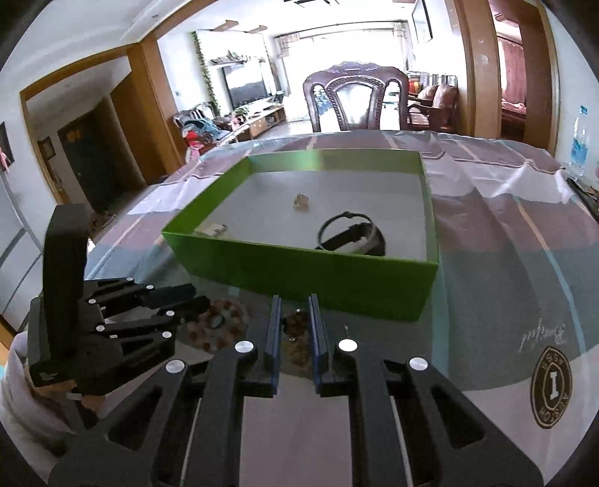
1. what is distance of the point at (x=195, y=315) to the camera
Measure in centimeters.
18.5 cm.
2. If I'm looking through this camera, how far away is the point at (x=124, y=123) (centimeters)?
262.1 cm.
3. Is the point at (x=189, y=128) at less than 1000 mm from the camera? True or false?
False.
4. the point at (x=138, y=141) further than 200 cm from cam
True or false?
True.
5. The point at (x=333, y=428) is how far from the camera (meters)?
0.123 m.
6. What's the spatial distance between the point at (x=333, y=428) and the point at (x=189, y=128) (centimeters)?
332.1 cm.
